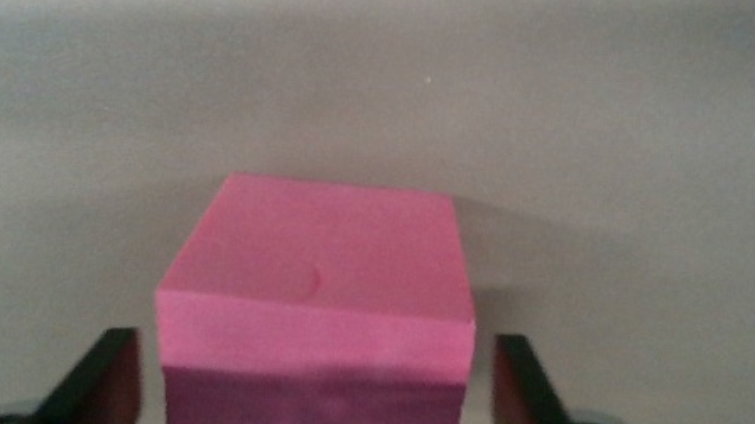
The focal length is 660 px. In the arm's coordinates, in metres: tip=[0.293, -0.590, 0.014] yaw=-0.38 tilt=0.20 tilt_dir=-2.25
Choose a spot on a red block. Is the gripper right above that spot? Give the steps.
Red block: at (313, 294)
Going straight down, the gripper lands at: (317, 371)
Gap right in the image ≈ 0.004 m
Gap up in the image ≈ 0.039 m
Image right, in the arm's axes = (cos(yaw), sin(yaw)) = (cos(-0.38), sin(-0.38)) = (0.929, -0.371)
Image up, in the arm's axes = (-sin(yaw), cos(yaw)) = (0.371, 0.929)
Move = gap right × image right + gap up × image up = 0.004 × (0.929, -0.371) + 0.039 × (0.371, 0.929) = (0.018, 0.035) m
Goal = tip + move = (0.293, -0.590) + (0.018, 0.035) = (0.311, -0.555) m
Distance to move = √(0.018² + 0.035²) = 0.039 m
Lined up (within 0.02 m)? 0.039 ≥ 0.02, so no
